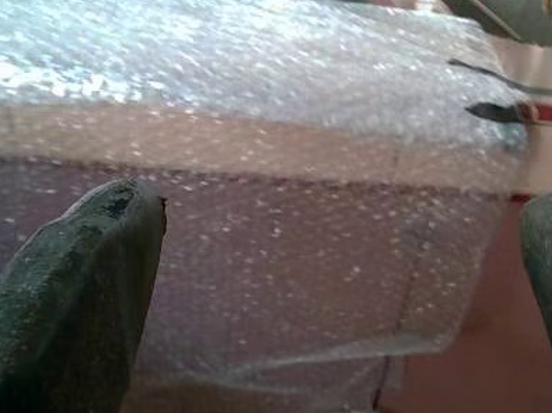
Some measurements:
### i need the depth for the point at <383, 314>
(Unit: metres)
0.506m.

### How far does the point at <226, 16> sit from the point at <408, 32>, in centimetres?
15.0cm.

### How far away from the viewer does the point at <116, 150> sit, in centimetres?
40.3cm.

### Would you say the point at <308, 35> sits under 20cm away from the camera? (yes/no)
No.

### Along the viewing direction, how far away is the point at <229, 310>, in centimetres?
52.2cm.

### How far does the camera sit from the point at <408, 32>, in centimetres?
45.4cm.

